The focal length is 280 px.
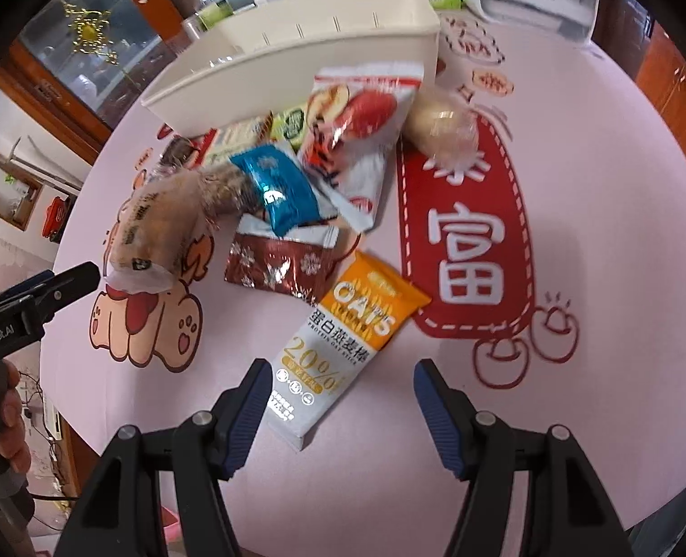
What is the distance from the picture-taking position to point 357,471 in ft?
0.460

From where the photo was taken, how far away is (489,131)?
0.640 ft

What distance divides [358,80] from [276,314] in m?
0.168

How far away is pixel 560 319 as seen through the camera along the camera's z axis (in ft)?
0.459

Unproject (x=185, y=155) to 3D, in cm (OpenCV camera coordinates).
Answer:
(-18.2, -14.5, 26.1)

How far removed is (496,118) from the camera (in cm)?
19.8

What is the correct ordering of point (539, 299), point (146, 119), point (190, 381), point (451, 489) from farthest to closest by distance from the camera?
point (146, 119) > point (190, 381) > point (539, 299) > point (451, 489)

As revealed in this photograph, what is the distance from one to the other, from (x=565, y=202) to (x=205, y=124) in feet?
1.189

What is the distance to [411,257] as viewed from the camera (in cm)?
17.5

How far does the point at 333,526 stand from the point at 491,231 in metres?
0.229

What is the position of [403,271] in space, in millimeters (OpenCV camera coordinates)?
(39, -4, 173)

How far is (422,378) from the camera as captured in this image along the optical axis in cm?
10.5

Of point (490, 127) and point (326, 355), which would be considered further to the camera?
point (490, 127)

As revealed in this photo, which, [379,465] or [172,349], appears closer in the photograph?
[379,465]

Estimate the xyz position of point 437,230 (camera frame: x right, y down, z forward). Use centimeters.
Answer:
(6.4, -3.3, 17.7)

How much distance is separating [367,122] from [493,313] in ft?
0.450

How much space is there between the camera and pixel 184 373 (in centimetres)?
18.4

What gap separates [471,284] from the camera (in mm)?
161

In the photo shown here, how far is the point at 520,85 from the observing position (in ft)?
0.687

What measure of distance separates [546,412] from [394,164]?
209 millimetres

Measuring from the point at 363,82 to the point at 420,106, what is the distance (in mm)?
39

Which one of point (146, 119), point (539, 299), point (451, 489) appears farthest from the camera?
point (146, 119)

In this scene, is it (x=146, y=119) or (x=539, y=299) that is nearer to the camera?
(x=539, y=299)
